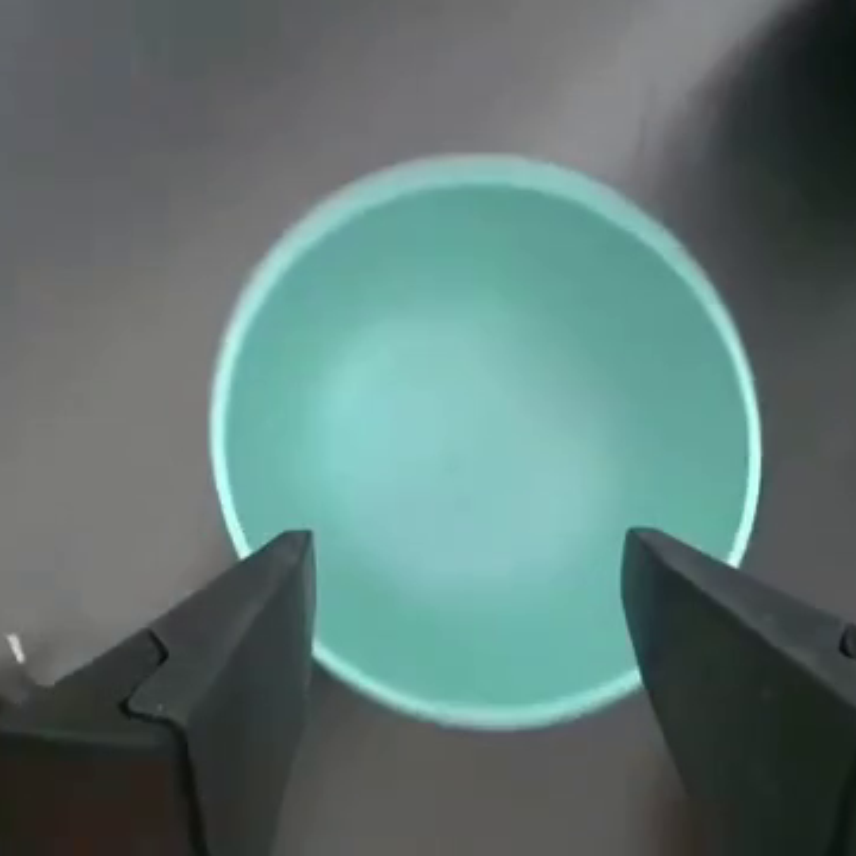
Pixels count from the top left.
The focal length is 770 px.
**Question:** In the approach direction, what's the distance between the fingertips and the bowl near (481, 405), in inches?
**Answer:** 6.3 in

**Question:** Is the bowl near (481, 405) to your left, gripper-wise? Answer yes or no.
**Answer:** No

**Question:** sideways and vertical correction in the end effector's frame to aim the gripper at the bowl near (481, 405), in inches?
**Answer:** Right: 0.6 in, down: 1.0 in

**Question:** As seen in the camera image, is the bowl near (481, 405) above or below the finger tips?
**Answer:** Above

